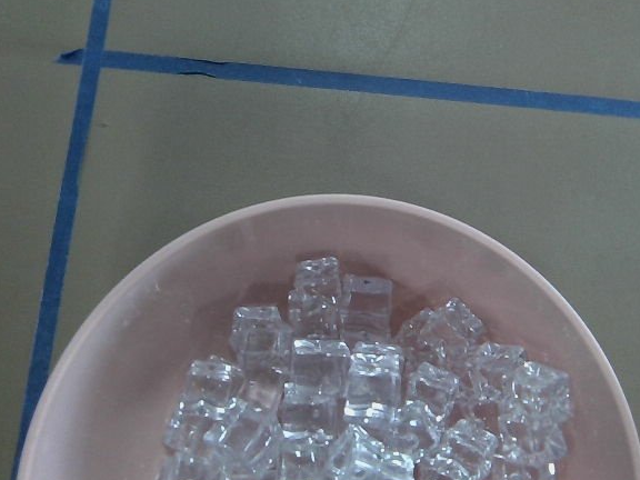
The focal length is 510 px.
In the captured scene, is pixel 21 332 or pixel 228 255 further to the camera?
pixel 21 332

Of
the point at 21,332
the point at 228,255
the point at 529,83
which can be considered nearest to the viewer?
the point at 228,255

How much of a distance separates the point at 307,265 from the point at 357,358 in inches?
1.78

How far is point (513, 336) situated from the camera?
8.04 inches

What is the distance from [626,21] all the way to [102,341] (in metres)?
0.323

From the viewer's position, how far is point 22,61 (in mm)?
286

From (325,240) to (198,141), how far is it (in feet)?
0.378

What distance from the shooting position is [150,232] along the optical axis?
0.274 m

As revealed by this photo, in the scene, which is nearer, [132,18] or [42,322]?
[42,322]

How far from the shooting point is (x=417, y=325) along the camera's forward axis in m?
0.231

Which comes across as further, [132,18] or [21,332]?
[132,18]

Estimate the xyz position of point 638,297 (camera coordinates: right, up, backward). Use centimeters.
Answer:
(17.2, -3.1, -27.3)

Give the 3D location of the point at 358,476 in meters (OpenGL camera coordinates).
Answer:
(0.015, -0.091, -0.198)

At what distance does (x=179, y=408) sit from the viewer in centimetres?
22.3

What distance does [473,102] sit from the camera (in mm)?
287

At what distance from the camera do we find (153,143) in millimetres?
281

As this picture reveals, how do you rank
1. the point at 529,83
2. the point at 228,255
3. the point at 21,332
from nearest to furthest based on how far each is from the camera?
the point at 228,255, the point at 21,332, the point at 529,83

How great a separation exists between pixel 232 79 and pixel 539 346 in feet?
0.678

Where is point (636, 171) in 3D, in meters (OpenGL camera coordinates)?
(0.177, 0.038, -0.283)

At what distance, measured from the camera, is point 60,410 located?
0.563 ft

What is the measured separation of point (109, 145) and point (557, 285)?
0.831 ft

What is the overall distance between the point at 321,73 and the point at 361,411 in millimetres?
181

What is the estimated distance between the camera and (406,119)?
0.285 m
